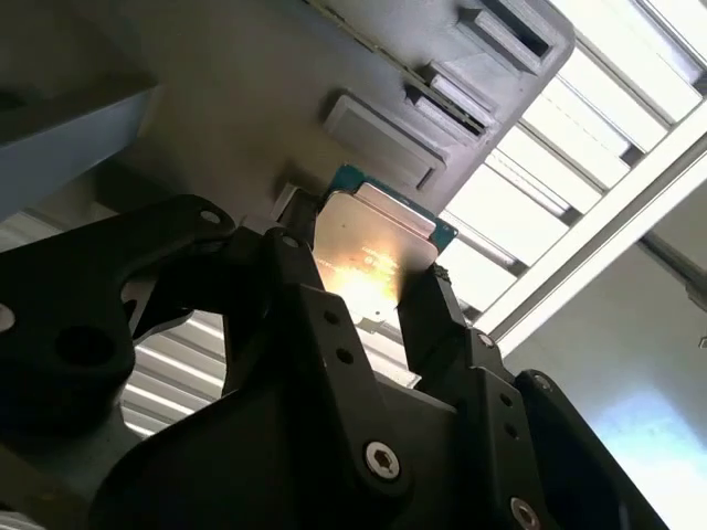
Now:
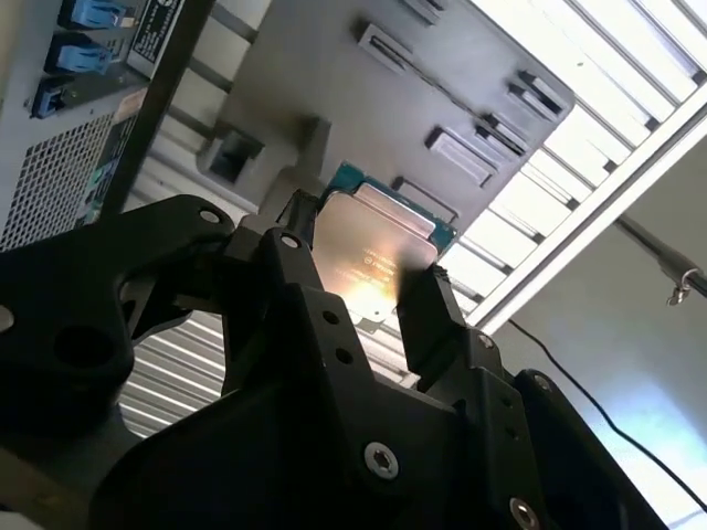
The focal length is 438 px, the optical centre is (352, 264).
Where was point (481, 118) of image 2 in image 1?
[412, 72]
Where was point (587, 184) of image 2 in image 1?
[592, 184]
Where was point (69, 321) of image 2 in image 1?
on the gripper
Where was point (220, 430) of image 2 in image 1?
on the gripper
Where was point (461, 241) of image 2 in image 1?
hidden
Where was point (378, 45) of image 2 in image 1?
out of view
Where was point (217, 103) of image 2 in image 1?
out of view
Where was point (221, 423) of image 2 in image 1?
on the gripper
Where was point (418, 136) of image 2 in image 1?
[306, 104]
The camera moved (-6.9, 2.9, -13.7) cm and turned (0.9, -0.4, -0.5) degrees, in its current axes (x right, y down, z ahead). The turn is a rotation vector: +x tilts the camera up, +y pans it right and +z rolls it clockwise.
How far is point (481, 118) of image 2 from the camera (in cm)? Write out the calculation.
Same point in image 1: (412, 72)
Lens distortion: small
With the camera's turn undone = (412, 72) rotated by (-0.9, 0.4, 0.5) degrees = (416, 81)
Shift in x = 416 - 481 = -65 px
Pixels from centre = 416 - 352 = 64 px
Depth = (focal length * move right - pixels from centre * move ahead) / shift = (438 * (-6.9) - 64 * (-13.7)) / (-65) = (-3022.2 - (-876.8)) / (-65) = -2145.4 / (-65) = 33.0 cm
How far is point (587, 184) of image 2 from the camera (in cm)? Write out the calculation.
Same point in image 1: (592, 184)
Lens distortion: small
With the camera's turn undone = (592, 184) rotated by (-0.9, 0.4, 0.5) degrees = (596, 193)
Shift in x = 596 - 587 = 9 px, too small to triangulate
Depth ~ 36.4 cm
